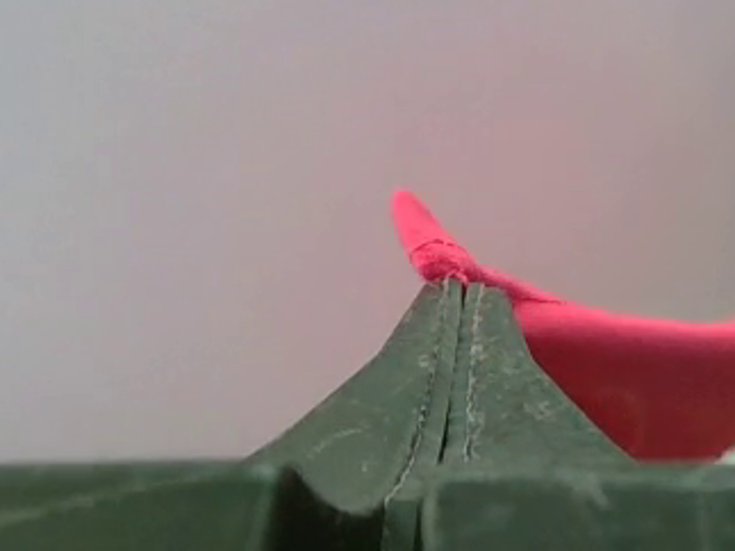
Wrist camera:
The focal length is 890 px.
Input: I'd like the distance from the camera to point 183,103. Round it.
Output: Around 28 in
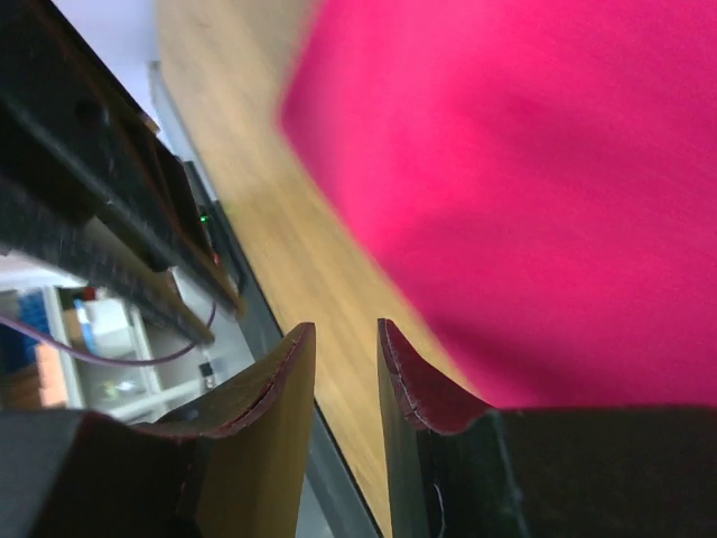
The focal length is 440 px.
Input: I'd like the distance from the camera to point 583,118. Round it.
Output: Around 5 in
